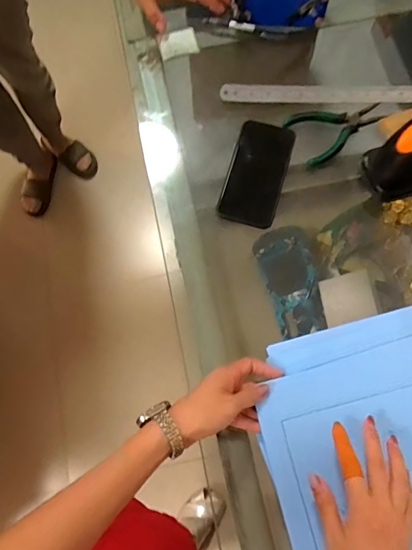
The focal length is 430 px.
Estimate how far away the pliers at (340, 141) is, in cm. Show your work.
Edges: (306, 162), (384, 117)
Real size parallel to the image plane ~ 13.4 cm
Size in the image = sqrt((384 - 306)**2 + (162 - 117)**2) = 90 px
Depth = focal length * real size / size in the image = 430 * 13.4 / 90 = 64.0 cm
